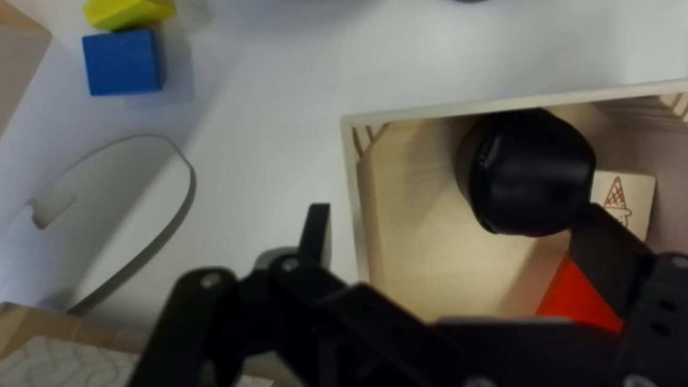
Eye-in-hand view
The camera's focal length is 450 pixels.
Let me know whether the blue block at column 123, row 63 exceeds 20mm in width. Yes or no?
yes

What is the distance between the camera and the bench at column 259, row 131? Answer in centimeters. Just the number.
23

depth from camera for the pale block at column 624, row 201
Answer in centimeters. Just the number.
19

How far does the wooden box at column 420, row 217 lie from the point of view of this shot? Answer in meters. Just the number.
0.23

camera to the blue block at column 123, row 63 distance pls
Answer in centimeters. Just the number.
22

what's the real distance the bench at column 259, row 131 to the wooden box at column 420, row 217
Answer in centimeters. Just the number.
10

